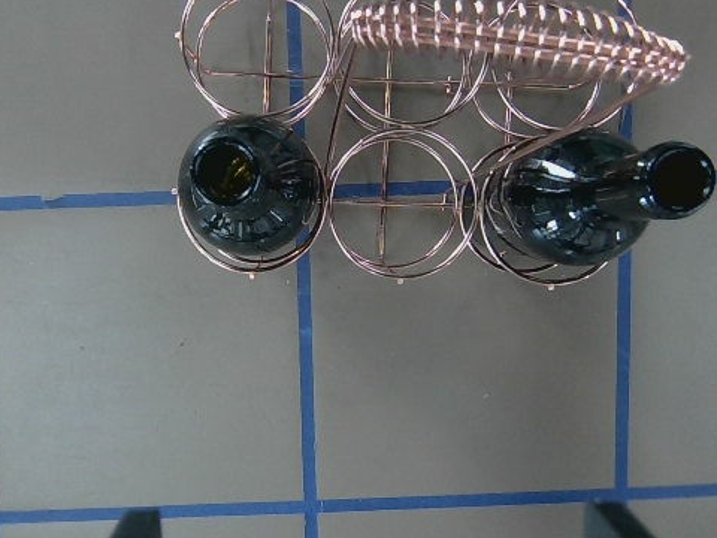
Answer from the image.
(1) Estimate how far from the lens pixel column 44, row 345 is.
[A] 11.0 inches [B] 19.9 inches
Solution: B
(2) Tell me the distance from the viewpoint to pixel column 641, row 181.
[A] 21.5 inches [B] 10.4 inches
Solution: B
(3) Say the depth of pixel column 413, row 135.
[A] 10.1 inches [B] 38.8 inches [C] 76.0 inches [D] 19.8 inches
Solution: D
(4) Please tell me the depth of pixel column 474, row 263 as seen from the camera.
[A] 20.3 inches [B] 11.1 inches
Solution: A
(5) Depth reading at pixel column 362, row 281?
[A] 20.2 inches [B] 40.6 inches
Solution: A
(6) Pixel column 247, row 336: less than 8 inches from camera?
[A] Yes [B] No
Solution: B
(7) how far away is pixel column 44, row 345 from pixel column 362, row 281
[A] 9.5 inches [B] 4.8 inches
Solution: A
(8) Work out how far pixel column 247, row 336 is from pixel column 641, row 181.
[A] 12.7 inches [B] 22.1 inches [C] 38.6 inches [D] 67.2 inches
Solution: A
